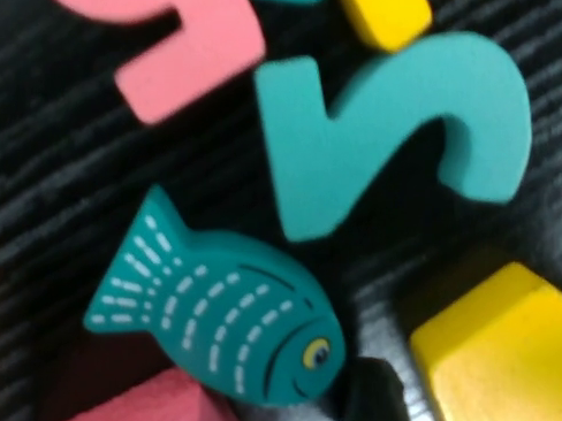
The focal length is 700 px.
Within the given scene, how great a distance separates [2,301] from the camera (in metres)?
0.11

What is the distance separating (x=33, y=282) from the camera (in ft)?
0.37

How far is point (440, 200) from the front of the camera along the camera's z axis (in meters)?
0.12

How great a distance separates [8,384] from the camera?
0.12 meters

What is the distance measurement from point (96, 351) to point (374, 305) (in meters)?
0.05

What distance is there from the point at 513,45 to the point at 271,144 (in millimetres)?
41

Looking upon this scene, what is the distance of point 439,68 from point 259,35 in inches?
1.02

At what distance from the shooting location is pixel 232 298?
0.344ft

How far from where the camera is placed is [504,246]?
0.12 meters

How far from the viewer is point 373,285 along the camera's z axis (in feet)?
0.38

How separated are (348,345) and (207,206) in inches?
1.34

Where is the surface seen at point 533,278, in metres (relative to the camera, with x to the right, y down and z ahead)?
(0.041, 0.011, 0.114)

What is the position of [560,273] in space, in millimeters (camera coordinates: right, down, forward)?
(47, 11, 120)

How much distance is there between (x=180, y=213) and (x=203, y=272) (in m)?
0.01

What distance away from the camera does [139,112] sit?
0.321ft

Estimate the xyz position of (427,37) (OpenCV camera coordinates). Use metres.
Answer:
(0.022, -0.026, 0.109)

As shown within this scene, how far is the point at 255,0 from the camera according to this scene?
0.346 feet

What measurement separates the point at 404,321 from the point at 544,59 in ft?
0.15
